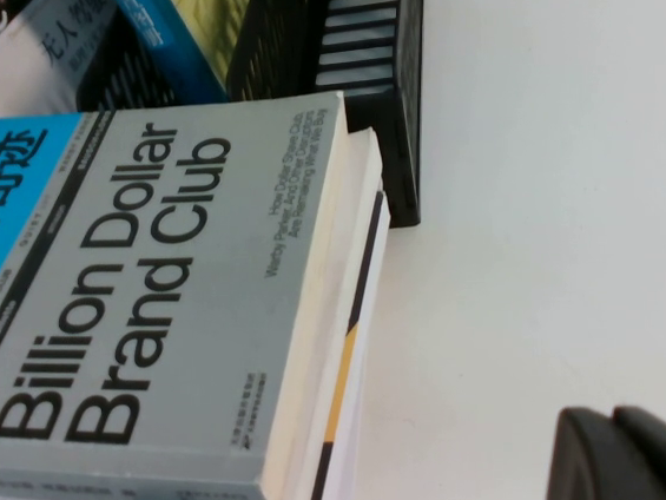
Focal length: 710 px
| the stand @ [401, 111] distance to camera | 347 mm |
| the spot at pixel [541, 267] depth (from camera) | 371 mm |
| estimated depth of the spot at pixel [571, 197] | 398 mm |
| the spot at pixel [604, 375] depth from viewpoint | 325 mm |
| the spot at pixel [604, 375]–the stand @ [401, 111] distance | 154 mm |
